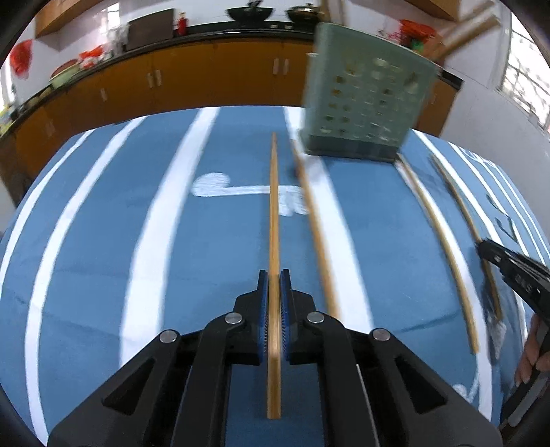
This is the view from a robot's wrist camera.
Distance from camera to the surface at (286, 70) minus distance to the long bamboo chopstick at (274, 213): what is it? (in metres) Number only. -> 0.860
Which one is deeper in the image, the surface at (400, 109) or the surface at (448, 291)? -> surface at (400, 109)
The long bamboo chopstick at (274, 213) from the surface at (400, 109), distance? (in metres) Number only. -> 0.178
